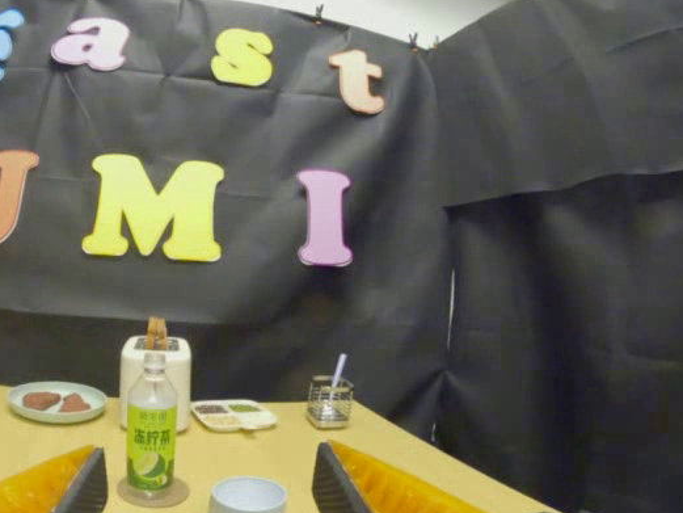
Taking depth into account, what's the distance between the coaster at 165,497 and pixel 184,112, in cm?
100.5 centimeters
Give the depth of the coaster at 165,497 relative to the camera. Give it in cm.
39.2 centimeters
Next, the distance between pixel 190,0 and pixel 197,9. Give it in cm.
5.4 centimeters
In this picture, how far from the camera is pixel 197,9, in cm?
105.2 centimeters
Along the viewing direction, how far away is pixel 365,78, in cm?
127.9 centimeters
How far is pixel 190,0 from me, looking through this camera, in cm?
104.5 centimeters
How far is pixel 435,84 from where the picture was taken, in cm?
137.0 centimeters
